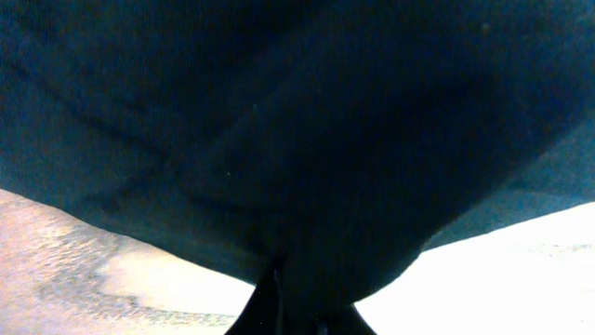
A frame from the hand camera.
Query: Range to the spot at (151,180) (cm)? A rough figure will do. Just the number.
Result: 9
Query: Need to know if the spot at (455,322) is further from the camera than the spot at (29,223).
Result: Yes
Query: Tell me the distance from the camera to the spot at (456,298). Answer in cm. A rough figure will do. Just the number.
Result: 11
Query: What distance is the spot at (124,300) from the camera at (cm)? A rough figure will do. Just the number.
Result: 10
Query: What depth does the camera see the spot at (46,270) at (cm)? A rough figure will do. Just the number.
Result: 10
Query: How far is it from the spot at (124,300) over to the spot at (455,322) (cm)? A rough figure will do. Just the number.
Result: 12
Query: Let me know the depth of the spot at (449,160). Answer in cm. A rough figure will do. Just the number.
Result: 9
